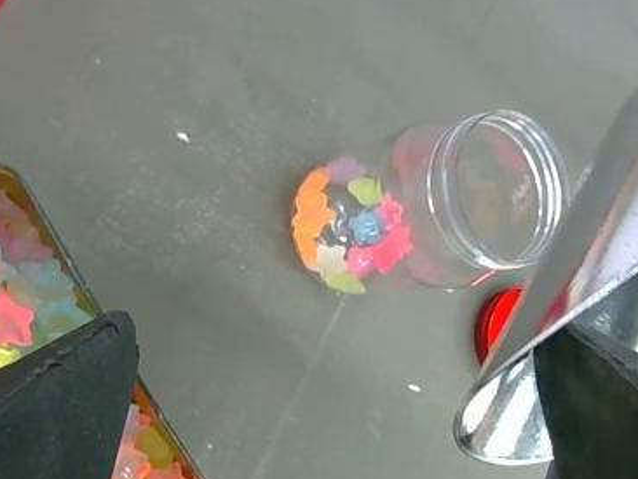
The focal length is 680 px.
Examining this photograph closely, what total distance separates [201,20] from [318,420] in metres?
0.214

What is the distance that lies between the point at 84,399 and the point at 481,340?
31.9 cm

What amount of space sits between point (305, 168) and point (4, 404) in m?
0.283

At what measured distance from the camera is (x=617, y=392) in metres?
0.103

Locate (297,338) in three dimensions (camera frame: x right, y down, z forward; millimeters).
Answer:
(-11, 51, 352)

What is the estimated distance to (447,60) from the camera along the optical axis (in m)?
0.425

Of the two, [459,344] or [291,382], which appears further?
[459,344]

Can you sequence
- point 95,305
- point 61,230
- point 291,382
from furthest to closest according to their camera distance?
point 291,382 > point 61,230 > point 95,305

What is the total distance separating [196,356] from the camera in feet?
1.066

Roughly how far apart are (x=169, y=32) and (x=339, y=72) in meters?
0.097

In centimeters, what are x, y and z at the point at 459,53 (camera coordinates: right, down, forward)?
(8.9, -11.8, 43.1)

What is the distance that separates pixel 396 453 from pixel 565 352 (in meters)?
0.266

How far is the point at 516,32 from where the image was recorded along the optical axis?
459mm

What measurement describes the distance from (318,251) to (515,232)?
11.1 centimetres

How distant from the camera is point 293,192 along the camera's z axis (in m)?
0.362

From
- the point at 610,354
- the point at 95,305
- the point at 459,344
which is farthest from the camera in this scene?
the point at 459,344

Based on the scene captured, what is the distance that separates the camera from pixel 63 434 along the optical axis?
111mm

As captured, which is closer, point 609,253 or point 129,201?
point 609,253

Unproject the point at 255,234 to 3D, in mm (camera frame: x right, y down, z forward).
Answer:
(-32, -3, 347)

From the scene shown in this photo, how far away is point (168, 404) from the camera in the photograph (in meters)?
0.316

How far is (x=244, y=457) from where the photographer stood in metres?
0.331

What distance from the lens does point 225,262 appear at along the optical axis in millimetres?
337
